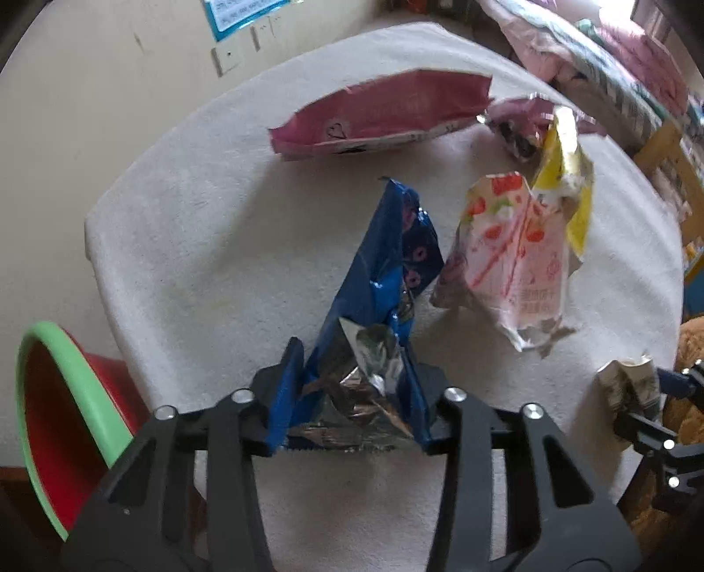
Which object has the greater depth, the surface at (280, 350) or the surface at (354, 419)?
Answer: surface at (280, 350)
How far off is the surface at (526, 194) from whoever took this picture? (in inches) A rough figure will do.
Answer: 4
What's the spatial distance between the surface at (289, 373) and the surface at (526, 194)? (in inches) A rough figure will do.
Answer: 5
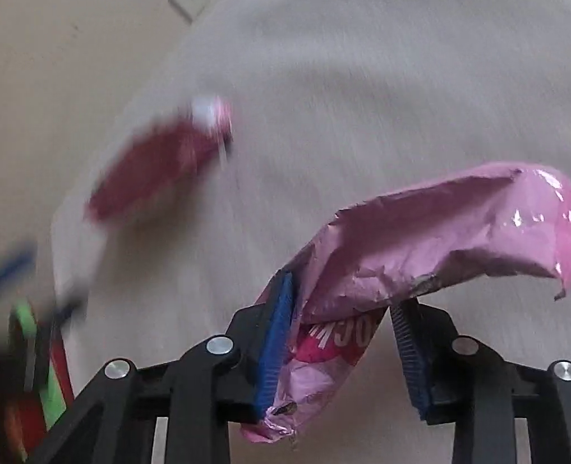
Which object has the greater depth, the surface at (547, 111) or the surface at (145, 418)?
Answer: surface at (547, 111)
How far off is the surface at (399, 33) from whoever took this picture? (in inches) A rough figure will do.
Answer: 7
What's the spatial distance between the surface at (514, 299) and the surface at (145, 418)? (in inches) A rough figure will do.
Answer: 6
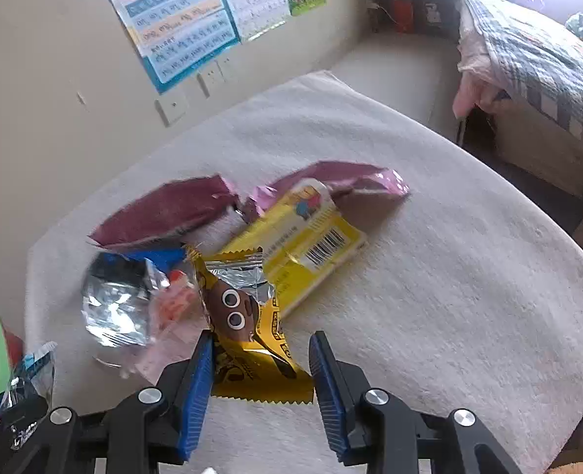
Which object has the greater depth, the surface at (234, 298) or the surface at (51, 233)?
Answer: surface at (51, 233)
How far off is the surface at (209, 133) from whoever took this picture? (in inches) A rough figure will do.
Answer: 15
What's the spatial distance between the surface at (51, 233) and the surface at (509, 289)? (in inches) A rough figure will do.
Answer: 22
